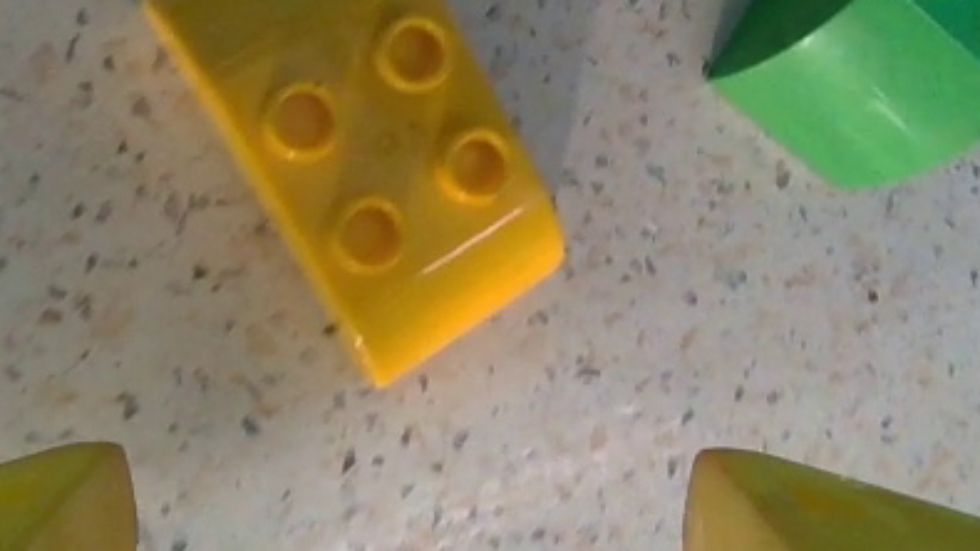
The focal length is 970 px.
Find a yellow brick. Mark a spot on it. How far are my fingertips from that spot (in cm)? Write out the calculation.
Where the fingertips would meet: pixel (407, 500), depth ≈ 9.3 cm
Yellow brick: pixel (353, 135), depth ≈ 11.9 cm
Forward = object depth − fingertip depth = 11.9 − 9.3 = 2.6 cm
Right of the fingertips ≈ -0.6 cm
Down from the fingertips ≈ -3.5 cm
Straight-line distance = √(forward² + right² + down²) = √(2.6² + (-0.6)² + (-3.5)²) = 4.4 cm
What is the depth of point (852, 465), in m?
0.164
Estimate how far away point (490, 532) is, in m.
0.146
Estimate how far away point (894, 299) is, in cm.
16.5
